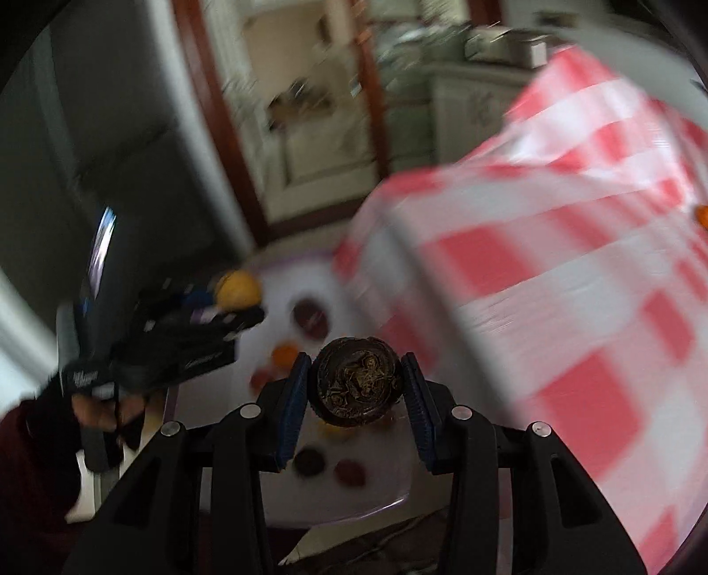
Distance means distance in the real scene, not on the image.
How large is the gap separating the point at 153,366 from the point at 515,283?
0.215 meters

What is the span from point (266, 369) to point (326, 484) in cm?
18.5

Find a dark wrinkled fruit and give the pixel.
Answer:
(356, 381)

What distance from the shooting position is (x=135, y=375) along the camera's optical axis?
0.111 metres

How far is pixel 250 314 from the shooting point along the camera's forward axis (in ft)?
0.724

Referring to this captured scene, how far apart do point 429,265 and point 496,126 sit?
90.1cm

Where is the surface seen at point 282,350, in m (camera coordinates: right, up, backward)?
(-0.098, -0.078, -0.359)

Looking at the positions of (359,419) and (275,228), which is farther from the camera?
(275,228)

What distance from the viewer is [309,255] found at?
36.9cm

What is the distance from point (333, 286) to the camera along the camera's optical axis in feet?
1.325

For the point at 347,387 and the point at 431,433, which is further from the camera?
the point at 347,387

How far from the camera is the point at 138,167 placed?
68.2 centimetres

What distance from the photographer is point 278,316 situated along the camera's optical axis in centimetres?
43.5

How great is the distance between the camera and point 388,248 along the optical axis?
0.200m

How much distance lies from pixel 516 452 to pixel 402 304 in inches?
5.16

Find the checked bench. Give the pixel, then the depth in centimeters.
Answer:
[552, 288], 13.2 centimeters

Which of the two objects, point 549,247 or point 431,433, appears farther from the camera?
point 549,247

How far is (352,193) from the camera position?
1.647 m

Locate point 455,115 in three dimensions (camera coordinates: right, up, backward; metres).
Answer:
(0.433, 0.757, -0.926)
